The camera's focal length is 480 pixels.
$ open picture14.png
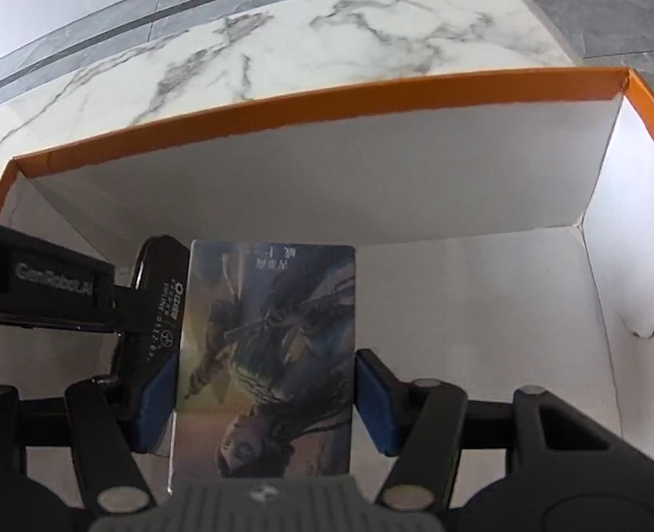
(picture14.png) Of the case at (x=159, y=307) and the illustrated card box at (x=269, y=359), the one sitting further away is the case.
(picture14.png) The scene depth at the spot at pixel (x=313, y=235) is 26.4 centimetres.
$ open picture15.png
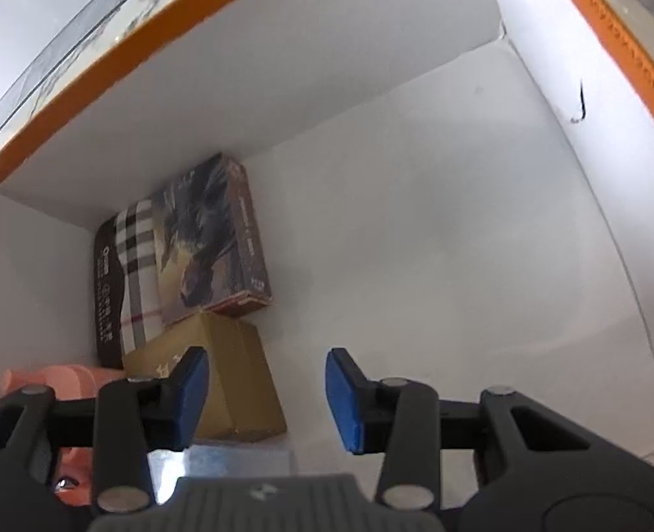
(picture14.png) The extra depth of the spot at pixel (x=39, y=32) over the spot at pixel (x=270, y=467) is 131.6 centimetres.
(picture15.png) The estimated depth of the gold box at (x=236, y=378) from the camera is 21.0 centimetres.
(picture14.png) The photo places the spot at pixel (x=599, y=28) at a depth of 93.3 centimetres.
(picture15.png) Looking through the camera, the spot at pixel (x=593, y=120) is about 14.4 centimetres away.
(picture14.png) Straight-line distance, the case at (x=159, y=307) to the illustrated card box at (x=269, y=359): 6.5 centimetres.
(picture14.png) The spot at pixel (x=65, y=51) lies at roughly 134.3 centimetres from the camera.
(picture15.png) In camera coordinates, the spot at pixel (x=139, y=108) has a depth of 21.8 centimetres.
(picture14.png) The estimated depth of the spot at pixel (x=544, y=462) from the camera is 6.6 centimetres.
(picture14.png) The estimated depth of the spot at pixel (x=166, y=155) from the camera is 20.6 centimetres.
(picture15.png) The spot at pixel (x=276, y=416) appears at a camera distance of 22.4 centimetres.
